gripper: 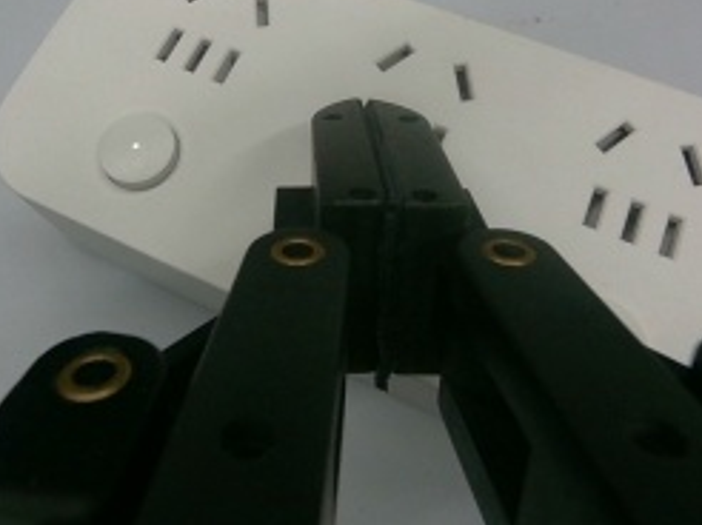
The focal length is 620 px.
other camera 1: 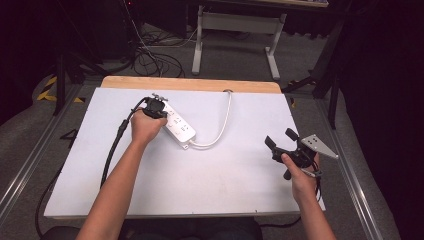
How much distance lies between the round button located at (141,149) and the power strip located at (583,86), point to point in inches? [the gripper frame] 3.4 inches
